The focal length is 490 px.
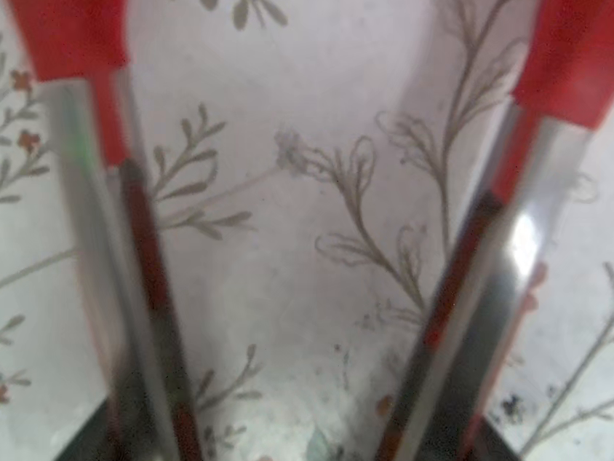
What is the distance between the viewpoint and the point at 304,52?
8.3 centimetres

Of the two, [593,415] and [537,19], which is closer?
[537,19]

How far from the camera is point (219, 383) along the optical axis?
0.103 metres

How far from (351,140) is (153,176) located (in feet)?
0.122

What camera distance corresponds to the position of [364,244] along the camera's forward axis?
0.311 ft

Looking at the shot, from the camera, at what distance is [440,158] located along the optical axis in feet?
0.295

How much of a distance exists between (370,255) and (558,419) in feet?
0.163

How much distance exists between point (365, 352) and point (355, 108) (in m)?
0.045

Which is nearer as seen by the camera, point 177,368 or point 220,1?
point 220,1

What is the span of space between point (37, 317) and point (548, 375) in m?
0.101

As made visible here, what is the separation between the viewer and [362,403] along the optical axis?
10.5 cm

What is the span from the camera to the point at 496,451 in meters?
0.081

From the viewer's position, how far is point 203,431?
107 millimetres

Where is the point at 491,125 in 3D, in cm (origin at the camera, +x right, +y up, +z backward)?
(3.3, 1.8, -8.8)

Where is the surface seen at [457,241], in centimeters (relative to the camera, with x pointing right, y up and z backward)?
(2.8, -0.1, -9.4)

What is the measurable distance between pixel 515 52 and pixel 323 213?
44 millimetres

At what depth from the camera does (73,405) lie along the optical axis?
0.343 feet

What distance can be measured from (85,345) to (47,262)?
1.7cm

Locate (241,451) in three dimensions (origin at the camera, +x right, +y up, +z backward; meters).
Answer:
(-0.014, -0.041, -0.108)

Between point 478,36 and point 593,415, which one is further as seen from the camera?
point 593,415

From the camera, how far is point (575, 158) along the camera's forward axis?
0.285 feet
